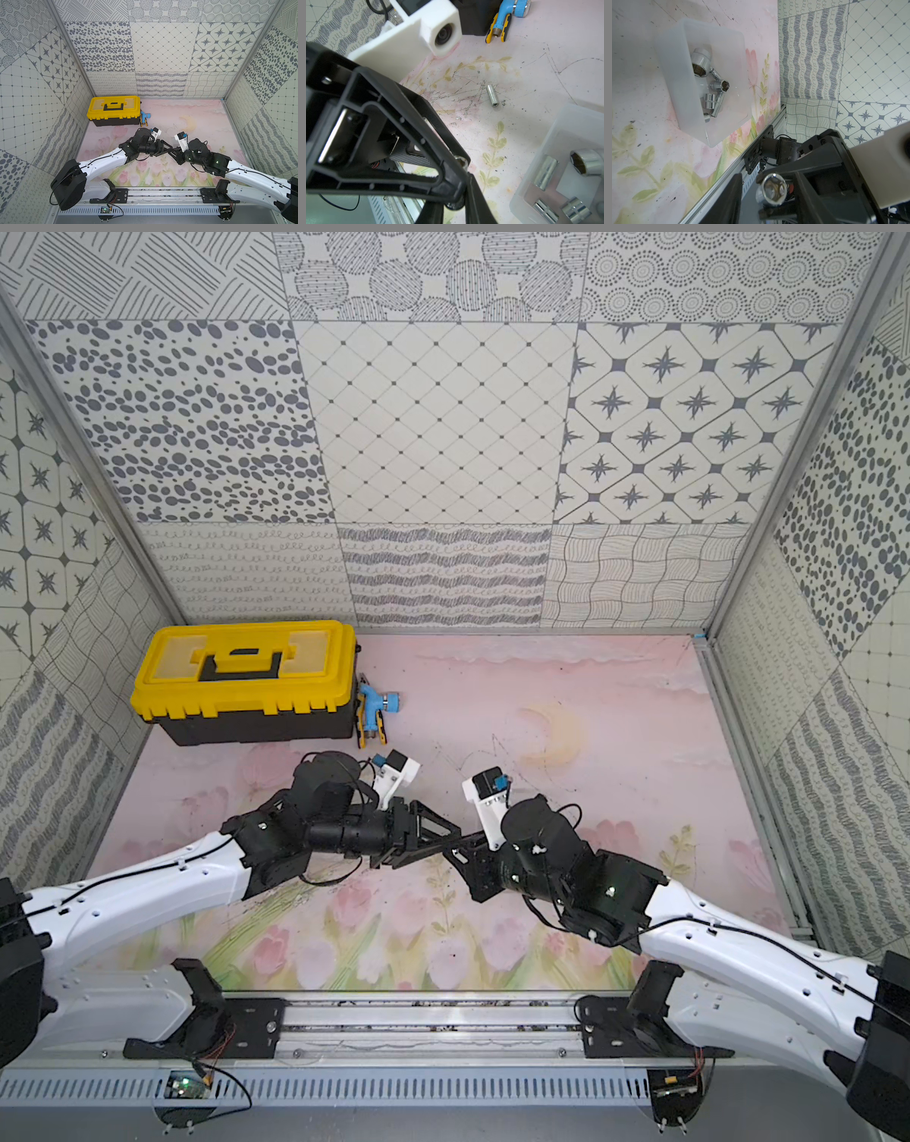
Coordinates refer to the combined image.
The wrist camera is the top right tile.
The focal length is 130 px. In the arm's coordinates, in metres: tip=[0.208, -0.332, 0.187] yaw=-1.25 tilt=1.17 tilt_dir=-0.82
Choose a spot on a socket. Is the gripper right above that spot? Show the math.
Socket: pixel (771, 189)
Going straight down, the gripper lands at: (767, 180)
Gap right in the picture ~ -0.002 m
Gap up in the picture ~ -0.003 m
Picture right, in the arm's axes = (cos(yaw), sin(yaw)) = (cos(-1.25), sin(-1.25)) = (0.315, -0.949)
Picture up, in the arm's axes = (-sin(yaw), cos(yaw)) = (0.949, 0.315)
Move = gap right * picture right + gap up * picture up = -0.002 * (0.315, -0.949) + (-0.003) * (0.949, 0.315) = (-0.003, 0.001) m
Goal = tip + move = (0.208, -0.332) + (-0.003, 0.001) = (0.205, -0.331) m
Length of the move = sqrt((-0.003)**2 + 0.001**2) = 0.003 m
Lined up (within 0.02 m)? 0.003 < 0.02, so yes
